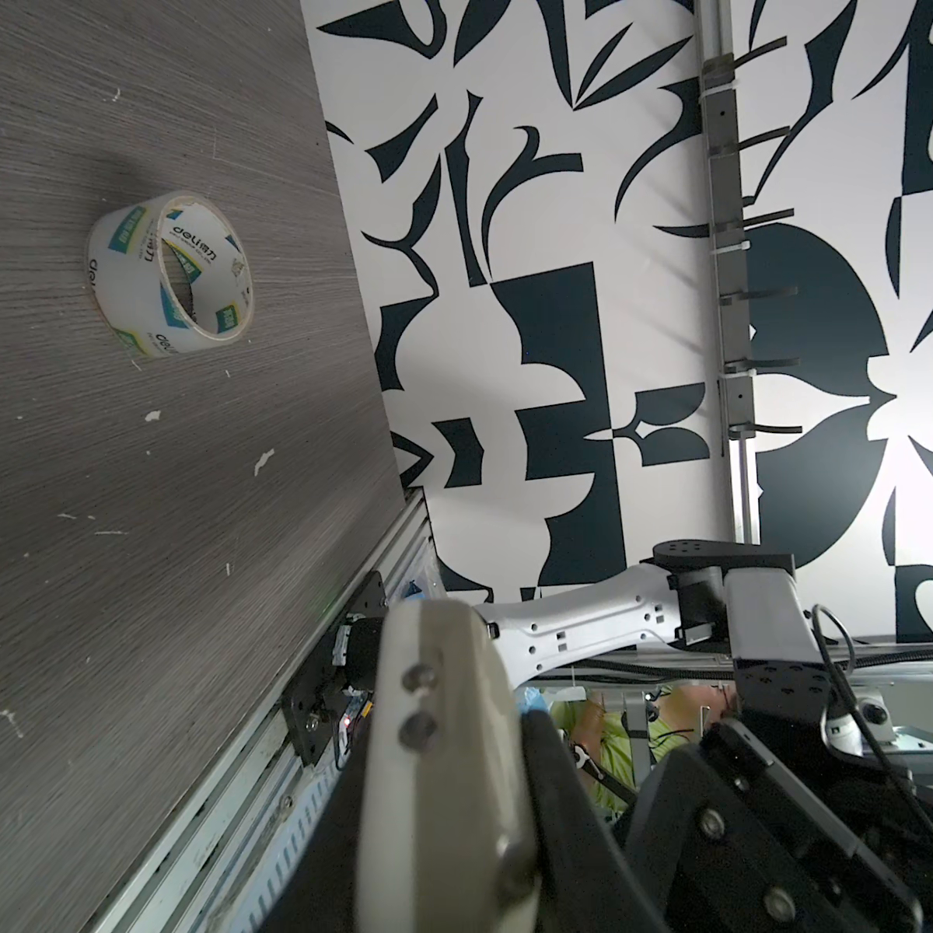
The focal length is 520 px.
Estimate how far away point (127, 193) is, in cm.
32.9
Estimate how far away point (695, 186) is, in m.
0.62
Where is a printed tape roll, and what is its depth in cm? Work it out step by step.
Location: (177, 316)
Edges: (97, 302), (244, 253)
Apparent size = sqrt((244 - 97)**2 + (302 - 253)**2) = 155 px
True size ~ 9.6 cm
Distance from the camera = focal length * true size / apparent size = 520 * 9.6 / 155 = 32.2 cm
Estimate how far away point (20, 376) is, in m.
0.25
